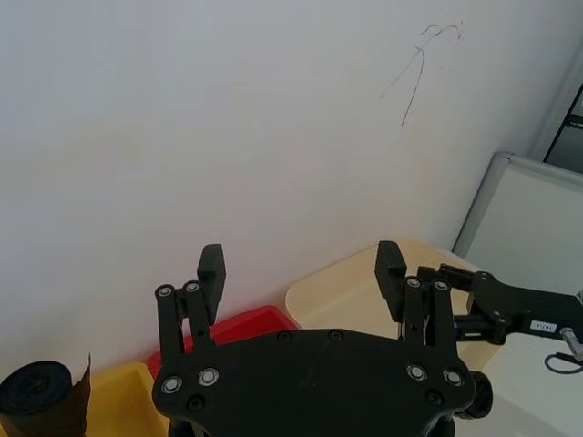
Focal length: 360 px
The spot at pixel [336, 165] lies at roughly 494 mm from the camera.
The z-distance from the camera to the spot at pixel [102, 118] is 287 mm.
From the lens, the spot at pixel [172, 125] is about 326 mm away.
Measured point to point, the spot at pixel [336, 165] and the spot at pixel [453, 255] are 451 mm apart.
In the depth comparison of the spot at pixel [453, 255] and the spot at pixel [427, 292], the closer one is the spot at pixel [427, 292].
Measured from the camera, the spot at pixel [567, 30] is 774 mm away.
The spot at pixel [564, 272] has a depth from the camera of 780 mm.
